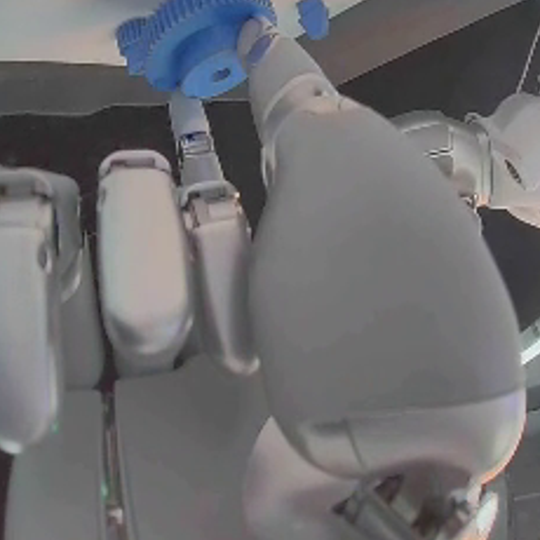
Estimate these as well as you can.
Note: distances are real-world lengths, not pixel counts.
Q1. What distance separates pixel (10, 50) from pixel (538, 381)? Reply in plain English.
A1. roughly 147.0in

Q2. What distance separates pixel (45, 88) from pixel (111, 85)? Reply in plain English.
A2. roughly 2.2in

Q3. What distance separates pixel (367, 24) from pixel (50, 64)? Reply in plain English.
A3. roughly 12.1in

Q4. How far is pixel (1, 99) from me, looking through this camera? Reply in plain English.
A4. 6.1in, roughly.

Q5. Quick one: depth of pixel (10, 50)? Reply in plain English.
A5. Estimated at 4.5in.

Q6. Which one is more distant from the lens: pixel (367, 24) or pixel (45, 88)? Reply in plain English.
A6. It's pixel (367, 24).

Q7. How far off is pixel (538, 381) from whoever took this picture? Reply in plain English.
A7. Looks like 96.7in.

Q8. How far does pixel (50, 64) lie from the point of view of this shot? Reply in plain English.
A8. 5.7in.

